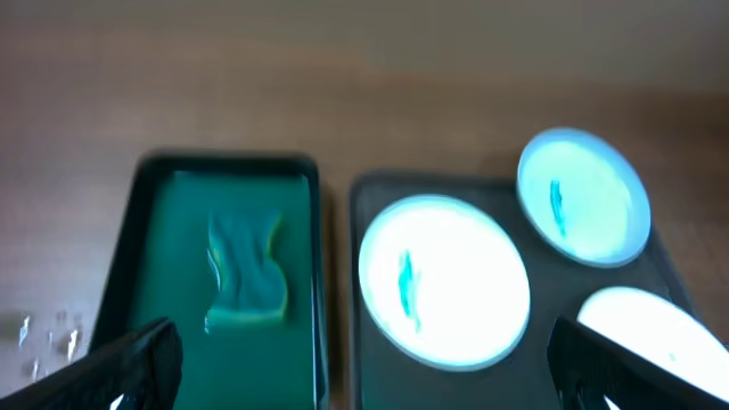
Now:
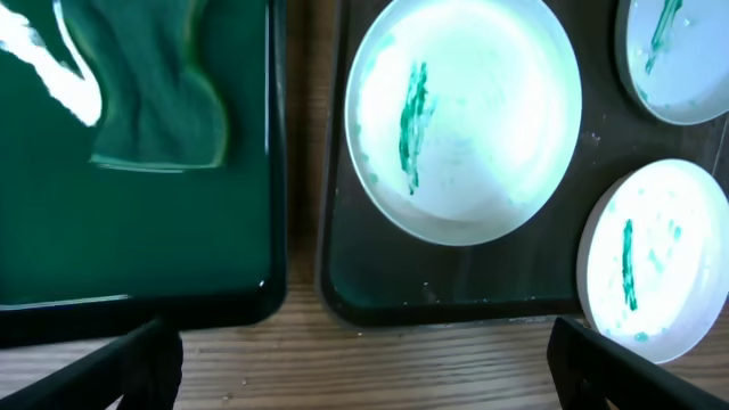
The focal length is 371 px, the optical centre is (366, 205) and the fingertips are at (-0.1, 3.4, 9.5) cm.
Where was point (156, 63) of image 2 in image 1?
[252, 258]
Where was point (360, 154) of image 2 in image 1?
[375, 308]
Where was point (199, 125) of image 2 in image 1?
[273, 287]
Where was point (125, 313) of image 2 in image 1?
out of view
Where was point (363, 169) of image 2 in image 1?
[379, 318]
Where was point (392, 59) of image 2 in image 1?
[385, 250]
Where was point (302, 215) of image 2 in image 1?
[338, 357]
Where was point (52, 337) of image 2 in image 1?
out of view
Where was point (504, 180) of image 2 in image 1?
[479, 314]
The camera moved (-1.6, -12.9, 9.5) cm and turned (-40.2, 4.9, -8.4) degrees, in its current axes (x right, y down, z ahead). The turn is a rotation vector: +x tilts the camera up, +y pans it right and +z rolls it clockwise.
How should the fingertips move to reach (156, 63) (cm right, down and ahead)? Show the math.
Match in image 1: (252, 258)
Lens distortion: small
Corrected for the turn = (252, 258) rotated by (40.2, -4.9, 8.4) degrees = (204, -57)
Disparity in y = -57 − 63 = -120 px
Pixels from centre = -57 − 205 = -262 px
Depth = (focal length × move down − pixels from centre × move ahead) ÷ disparity = (371 × (-12.9) − (-262) × 9.5) ÷ (-120) = (-4785.9 − (-2489)) ÷ (-120) = -2296.9 ÷ (-120) = 19.1 cm
Right of the camera ≈ -10.9 cm
Down from the camera ≈ -7.5 cm
Offset = (right, down, depth) − fingertips = (-10.9, -7.5, 19.1) − (-0.1, 3.4, 9.5) = (-10.8, -10.9, 9.6) cm
Is that point where the fingertips would close? no
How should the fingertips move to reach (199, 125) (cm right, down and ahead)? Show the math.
Match in image 1: (273, 287)
Lens distortion: small
Corrected for the turn = (273, 287) rotated by (40.2, -4.9, 8.4) degrees = (233, -12)
Disparity in y = -12 − 125 = -137 px
Pixels from centre = -12 − 205 = -217 px
Depth = (focal length × move down − pixels from centre × move ahead) ÷ disparity = (371 × (-12.9) − (-217) × 9.5) ÷ (-137) = (-4785.9 − (-2061.5)) ÷ (-137) = -2724.4 ÷ (-137) = 19.9 cm
Right of the camera = (x − centre x) × depth ÷ focal length = (199 − 366) × 19.9 ÷ 371 = -9.0 cm
Down from the camera = (y − centre y) × depth ÷ focal length = (125 − 205) × 19.9 ÷ 371 = -4.3 cm
Offset = (right, down, depth) − fingertips = (-9.0, -4.3, 19.9) − (-0.1, 3.4, 9.5) = (-8.9, -7.7, 10.4) cm
Is that point where the fingertips would close? no
